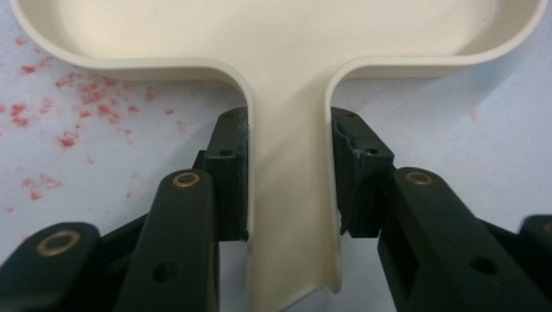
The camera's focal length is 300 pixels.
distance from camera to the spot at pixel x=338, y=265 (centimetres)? 8.8
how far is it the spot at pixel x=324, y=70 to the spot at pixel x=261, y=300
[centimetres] 7.6
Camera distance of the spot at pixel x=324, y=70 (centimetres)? 10.2
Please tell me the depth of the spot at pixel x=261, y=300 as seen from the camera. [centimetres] 9.2
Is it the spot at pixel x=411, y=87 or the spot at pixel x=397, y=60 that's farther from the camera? spot at pixel x=411, y=87
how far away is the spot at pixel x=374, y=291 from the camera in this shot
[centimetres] 10.6
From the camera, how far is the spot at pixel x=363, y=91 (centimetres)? 11.1
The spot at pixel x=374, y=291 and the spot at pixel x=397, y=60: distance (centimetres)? 7.8
